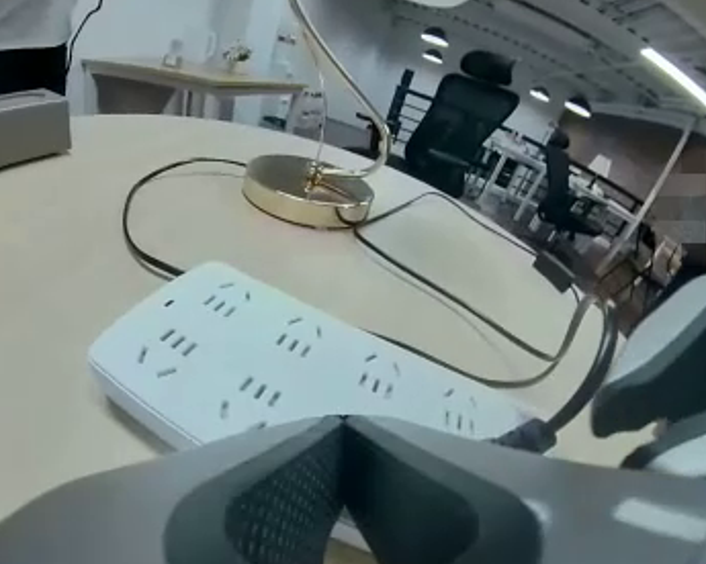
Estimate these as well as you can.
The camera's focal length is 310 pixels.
quick check: the spot at (x=580, y=29) or the spot at (x=316, y=491) closer to cam?
Answer: The spot at (x=316, y=491).
Camera distance of the spot at (x=217, y=360)? No need to be exact.
Answer: About 5 inches.
Say the depth of the spot at (x=72, y=248). No need to be exact.
Answer: About 7 inches.
